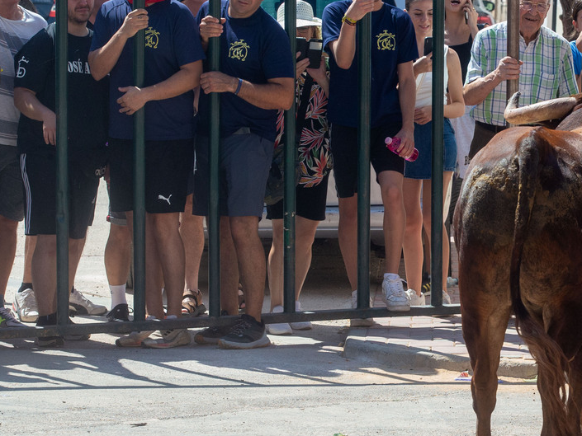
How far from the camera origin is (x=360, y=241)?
13.9m

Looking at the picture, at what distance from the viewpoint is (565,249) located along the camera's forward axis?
8480mm

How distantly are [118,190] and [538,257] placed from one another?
6.09 meters

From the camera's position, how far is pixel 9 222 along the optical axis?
15084mm

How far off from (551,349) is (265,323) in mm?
5920

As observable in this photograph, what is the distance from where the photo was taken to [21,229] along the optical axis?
79.2 ft

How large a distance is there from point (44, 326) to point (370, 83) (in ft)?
8.03

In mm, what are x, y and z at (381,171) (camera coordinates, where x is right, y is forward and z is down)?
(565, 14802, -293)

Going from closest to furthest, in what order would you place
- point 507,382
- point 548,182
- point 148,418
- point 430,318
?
point 548,182 → point 148,418 → point 507,382 → point 430,318

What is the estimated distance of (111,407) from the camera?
1132cm

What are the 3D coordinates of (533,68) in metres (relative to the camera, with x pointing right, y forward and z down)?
(1.56, 15.29, -0.96)

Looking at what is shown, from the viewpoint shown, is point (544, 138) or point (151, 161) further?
point (151, 161)

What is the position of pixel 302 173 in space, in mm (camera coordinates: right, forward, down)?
(72, 14904, -279)

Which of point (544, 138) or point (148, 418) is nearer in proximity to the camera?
point (544, 138)

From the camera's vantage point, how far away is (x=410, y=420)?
10965 mm

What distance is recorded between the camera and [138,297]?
1349 centimetres

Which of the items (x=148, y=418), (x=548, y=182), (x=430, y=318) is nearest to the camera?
(x=548, y=182)

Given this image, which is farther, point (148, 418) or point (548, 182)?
point (148, 418)

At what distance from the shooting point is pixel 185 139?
1392cm

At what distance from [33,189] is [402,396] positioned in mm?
3208

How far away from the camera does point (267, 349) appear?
14060 millimetres

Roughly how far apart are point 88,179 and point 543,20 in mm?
3237

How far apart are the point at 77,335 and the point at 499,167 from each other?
19.5 ft
